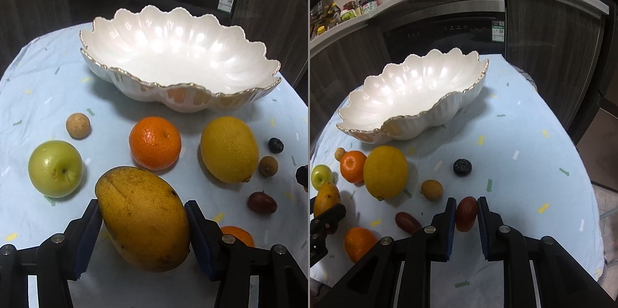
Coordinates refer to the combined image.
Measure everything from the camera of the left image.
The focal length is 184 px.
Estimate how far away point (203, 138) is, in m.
0.16
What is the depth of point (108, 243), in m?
0.13
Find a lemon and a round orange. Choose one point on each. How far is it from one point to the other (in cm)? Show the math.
Lemon: at (229, 149), depth ≈ 13.3 cm
Round orange: at (155, 142), depth ≈ 14.5 cm
Offset across the image ≈ 5.8 cm
Depth offset = 14.5 - 13.3 = 1.2 cm
Straight-line distance = sqrt(offset across the image^2 + depth offset^2) = sqrt(5.8^2 + 1.2^2) = 5.9 cm
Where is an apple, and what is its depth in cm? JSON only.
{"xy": [55, 167], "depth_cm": 12.6}
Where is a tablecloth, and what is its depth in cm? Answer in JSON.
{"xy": [26, 108], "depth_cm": 20.8}
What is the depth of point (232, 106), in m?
0.16
